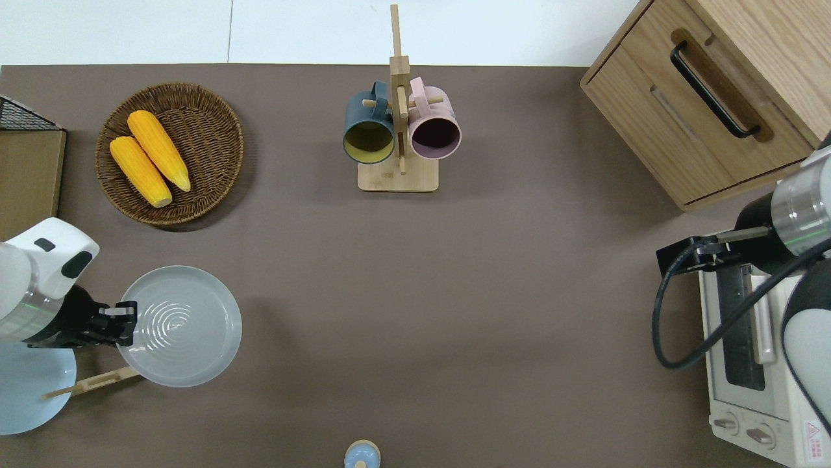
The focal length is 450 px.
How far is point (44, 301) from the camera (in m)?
0.441
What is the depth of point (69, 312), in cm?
48.2
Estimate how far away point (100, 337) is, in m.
0.560
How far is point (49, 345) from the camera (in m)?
0.489
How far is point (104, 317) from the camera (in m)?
0.531
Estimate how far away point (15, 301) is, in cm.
41.2
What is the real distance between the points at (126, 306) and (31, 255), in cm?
12.9
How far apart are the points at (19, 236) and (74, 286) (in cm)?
7.3
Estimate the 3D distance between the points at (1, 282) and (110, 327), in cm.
19.2
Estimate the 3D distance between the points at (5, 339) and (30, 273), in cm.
7.2
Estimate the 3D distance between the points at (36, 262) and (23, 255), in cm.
1.4
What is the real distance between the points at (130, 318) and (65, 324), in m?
0.073
